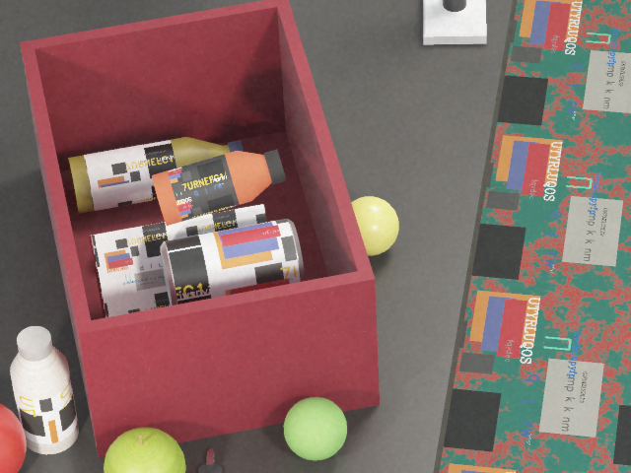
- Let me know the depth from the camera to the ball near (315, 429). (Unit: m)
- 2.39 metres
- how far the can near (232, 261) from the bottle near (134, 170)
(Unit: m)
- 0.24 metres
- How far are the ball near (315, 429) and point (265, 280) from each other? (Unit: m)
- 0.14 metres
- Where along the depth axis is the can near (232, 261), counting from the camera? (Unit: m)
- 2.41 metres
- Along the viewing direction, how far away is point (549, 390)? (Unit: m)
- 3.55 metres
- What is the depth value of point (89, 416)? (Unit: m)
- 2.47 metres
